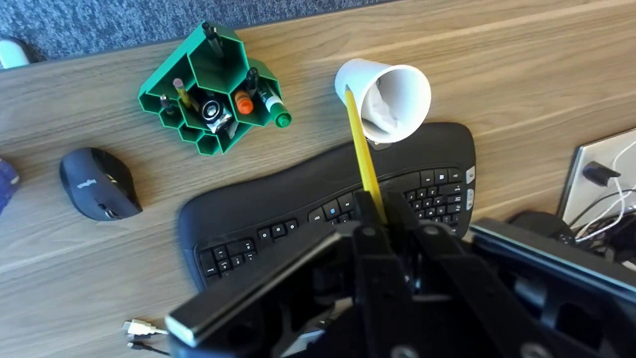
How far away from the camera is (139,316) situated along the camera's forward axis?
1.886ft

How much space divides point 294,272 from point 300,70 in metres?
0.391

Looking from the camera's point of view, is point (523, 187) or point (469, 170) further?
point (523, 187)

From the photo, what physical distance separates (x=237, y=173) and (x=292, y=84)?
14.4 centimetres

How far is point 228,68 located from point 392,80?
0.190 m

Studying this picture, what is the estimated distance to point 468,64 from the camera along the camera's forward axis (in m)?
0.532

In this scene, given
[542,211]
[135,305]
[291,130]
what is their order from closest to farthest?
1. [291,130]
2. [135,305]
3. [542,211]

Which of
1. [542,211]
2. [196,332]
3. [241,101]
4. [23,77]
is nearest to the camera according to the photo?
[196,332]

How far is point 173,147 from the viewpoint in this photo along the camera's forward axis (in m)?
0.459

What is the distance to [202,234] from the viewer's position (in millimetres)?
501

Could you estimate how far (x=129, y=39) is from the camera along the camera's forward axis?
103.8 cm

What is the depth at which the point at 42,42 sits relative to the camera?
98.0cm

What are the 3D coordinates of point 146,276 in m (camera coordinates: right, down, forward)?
(-0.254, 0.145, 0.543)

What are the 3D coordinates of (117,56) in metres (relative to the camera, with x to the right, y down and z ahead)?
(-0.215, -0.132, 0.392)

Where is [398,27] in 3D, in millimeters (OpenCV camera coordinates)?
(106, -196, 472)

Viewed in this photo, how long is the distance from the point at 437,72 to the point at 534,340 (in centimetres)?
50.2

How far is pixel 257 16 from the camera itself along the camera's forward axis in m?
1.117

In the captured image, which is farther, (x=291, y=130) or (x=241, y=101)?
(x=291, y=130)

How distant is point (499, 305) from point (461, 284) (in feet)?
0.035

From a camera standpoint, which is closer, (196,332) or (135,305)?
(196,332)

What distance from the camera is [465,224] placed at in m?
0.619

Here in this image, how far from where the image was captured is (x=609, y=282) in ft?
0.324

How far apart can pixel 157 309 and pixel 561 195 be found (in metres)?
0.790
